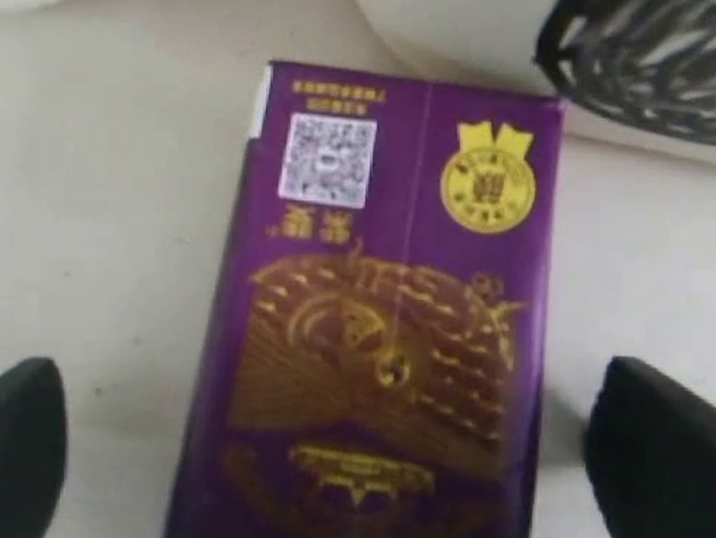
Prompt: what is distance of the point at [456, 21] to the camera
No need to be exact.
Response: About 11 cm.

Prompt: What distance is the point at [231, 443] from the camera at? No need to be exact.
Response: It's roughly 10 cm from the lens.

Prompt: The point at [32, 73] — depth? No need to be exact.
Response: Around 15 cm.

